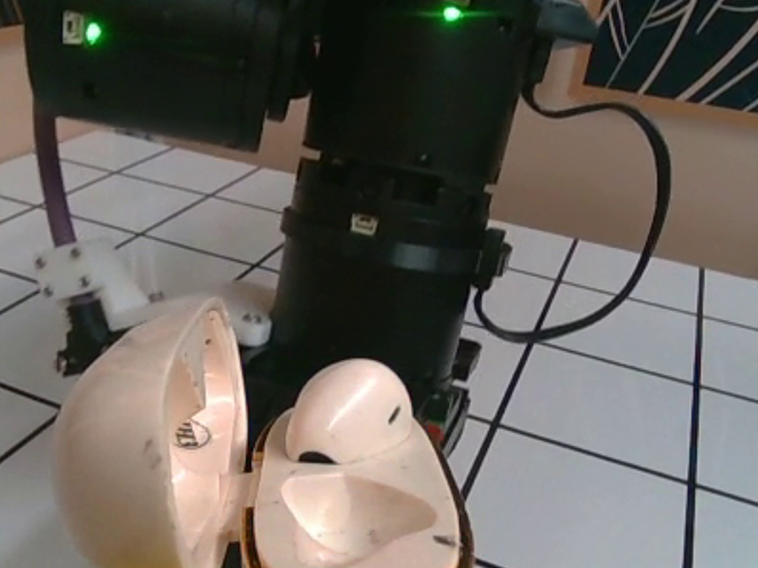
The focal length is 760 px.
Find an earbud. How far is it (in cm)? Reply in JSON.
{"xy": [351, 414], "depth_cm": 8.7}
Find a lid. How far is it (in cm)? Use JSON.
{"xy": [153, 424], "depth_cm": 6.1}
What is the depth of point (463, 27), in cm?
18.0
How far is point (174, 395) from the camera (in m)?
0.075
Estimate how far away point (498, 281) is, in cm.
55.0
